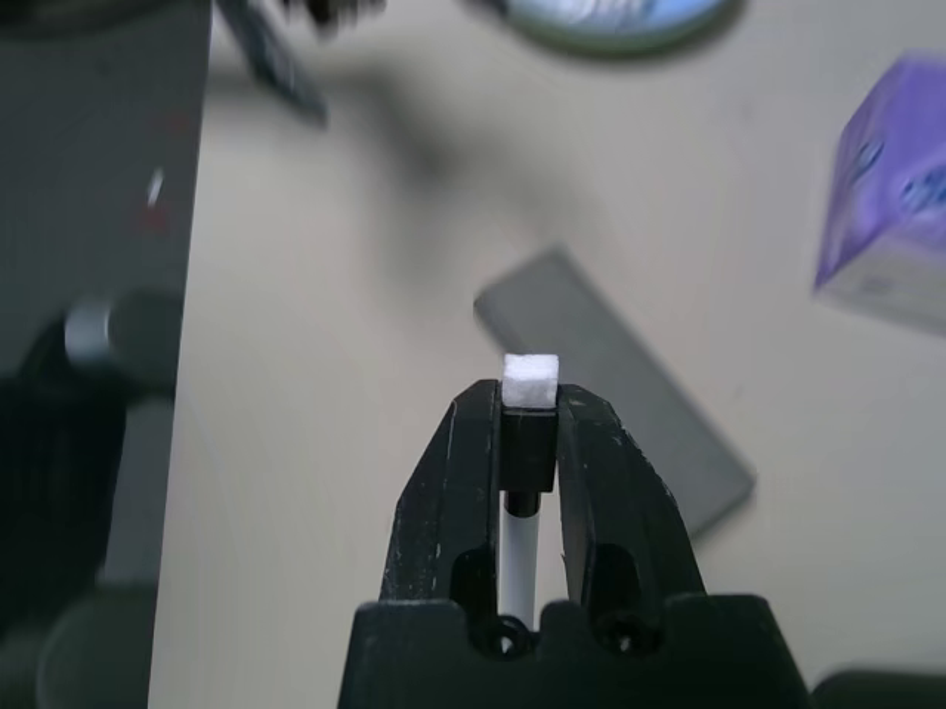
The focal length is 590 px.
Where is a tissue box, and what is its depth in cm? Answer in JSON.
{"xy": [881, 265], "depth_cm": 28.8}
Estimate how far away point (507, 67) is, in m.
0.388
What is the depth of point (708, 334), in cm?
30.9
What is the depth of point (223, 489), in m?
0.280
